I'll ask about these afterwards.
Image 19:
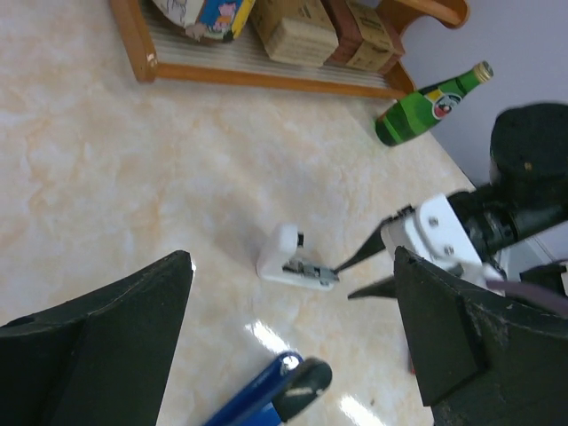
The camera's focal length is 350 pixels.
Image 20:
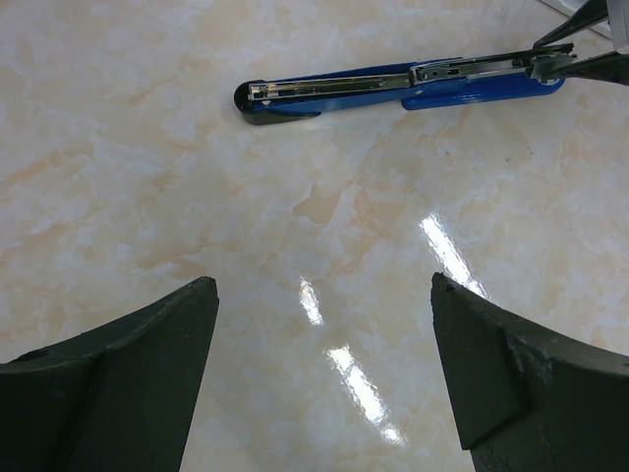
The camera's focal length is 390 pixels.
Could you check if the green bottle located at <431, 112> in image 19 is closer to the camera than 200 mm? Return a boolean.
False
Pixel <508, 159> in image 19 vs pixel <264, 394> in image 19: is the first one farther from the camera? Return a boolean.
False
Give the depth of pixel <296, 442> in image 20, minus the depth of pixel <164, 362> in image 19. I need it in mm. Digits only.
162
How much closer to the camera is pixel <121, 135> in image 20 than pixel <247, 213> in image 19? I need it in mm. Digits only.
105
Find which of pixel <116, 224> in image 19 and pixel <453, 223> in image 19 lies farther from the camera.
pixel <116, 224> in image 19
